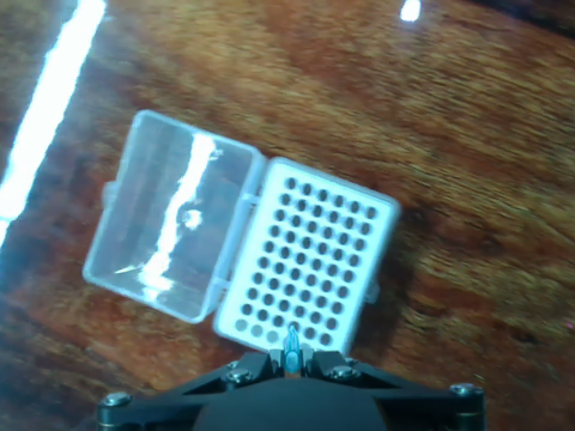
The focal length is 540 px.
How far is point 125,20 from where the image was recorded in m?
0.394

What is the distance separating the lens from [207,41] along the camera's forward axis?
0.392m

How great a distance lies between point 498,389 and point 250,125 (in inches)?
10.33

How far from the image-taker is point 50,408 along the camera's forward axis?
40.8 cm

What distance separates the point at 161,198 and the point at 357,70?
0.169 metres

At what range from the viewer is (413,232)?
390 millimetres

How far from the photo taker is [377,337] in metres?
0.393

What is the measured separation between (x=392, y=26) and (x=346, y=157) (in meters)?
0.098

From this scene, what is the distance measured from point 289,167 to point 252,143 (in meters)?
0.067

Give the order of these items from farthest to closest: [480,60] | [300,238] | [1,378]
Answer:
[1,378] → [480,60] → [300,238]

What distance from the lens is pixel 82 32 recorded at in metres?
0.396

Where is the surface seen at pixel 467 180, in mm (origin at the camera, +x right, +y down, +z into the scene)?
(130, -25, 387)

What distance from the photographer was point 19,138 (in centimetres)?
40.1

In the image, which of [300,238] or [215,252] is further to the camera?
[215,252]

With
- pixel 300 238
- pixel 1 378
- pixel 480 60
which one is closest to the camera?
pixel 300 238

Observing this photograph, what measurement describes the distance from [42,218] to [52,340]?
9.0 cm

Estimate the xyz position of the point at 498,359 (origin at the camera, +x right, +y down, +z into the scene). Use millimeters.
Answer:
(153, 104, 390)

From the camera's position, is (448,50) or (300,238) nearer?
(300,238)

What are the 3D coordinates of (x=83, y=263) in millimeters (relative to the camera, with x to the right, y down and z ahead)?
(-150, 36, 403)

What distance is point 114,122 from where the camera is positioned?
1.303ft

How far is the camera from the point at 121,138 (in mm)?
397

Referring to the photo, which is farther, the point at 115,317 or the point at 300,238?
the point at 115,317

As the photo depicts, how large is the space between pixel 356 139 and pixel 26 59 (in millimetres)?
246
